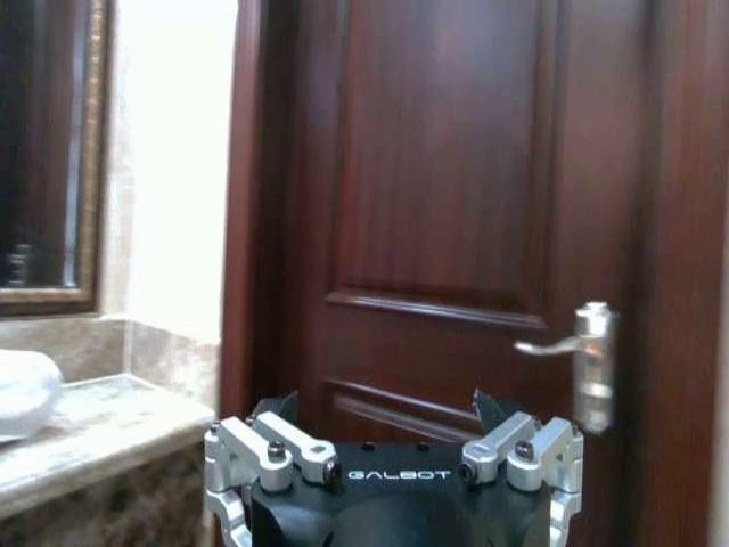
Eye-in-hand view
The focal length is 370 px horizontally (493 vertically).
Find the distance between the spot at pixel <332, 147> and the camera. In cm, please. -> 82.2 cm.
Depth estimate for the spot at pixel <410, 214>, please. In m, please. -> 0.730 m.
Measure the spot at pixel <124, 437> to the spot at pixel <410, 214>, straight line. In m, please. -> 0.626 m.
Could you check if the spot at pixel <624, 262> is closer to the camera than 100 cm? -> Yes.
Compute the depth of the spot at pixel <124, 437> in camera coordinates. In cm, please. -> 69.6 cm.
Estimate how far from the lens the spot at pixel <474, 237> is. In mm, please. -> 669 mm.
